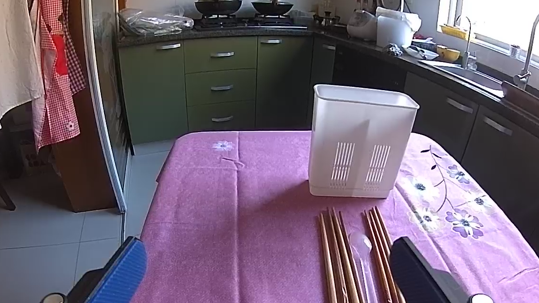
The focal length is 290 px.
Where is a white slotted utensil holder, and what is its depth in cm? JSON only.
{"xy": [358, 151], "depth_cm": 39.8}
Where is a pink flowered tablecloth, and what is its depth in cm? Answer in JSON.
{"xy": [241, 237], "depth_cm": 36.7}
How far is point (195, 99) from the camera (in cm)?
184.9
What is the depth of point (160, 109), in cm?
180.7
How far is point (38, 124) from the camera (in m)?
0.913
